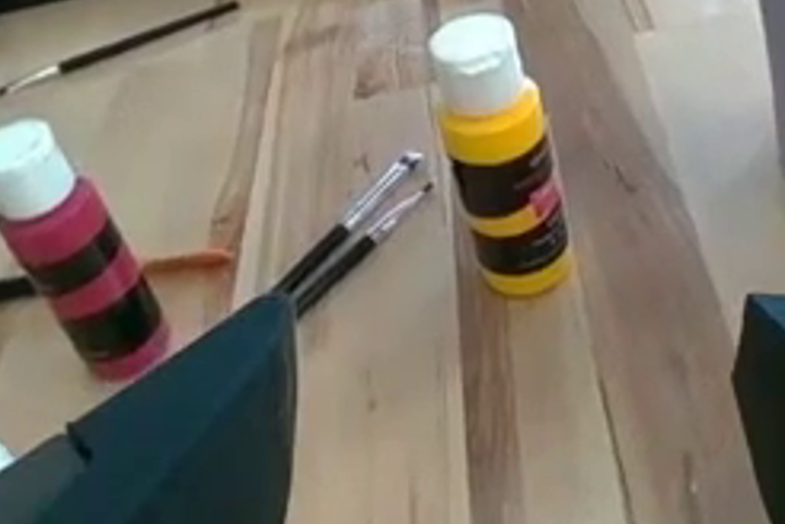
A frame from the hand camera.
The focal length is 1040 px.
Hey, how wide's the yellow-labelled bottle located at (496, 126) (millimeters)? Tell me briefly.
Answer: The yellow-labelled bottle located at (496, 126) is roughly 31 mm across.
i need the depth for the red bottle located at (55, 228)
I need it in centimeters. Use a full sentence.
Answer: Looking through the camera, the red bottle located at (55, 228) is about 33.3 cm away.
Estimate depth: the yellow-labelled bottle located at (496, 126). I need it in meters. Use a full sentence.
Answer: From the viewpoint of this photo, the yellow-labelled bottle located at (496, 126) is 0.317 m away.
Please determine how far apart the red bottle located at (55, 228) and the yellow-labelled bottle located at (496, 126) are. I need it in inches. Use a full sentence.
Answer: Going straight from the red bottle located at (55, 228) to the yellow-labelled bottle located at (496, 126) covers 5.7 in.
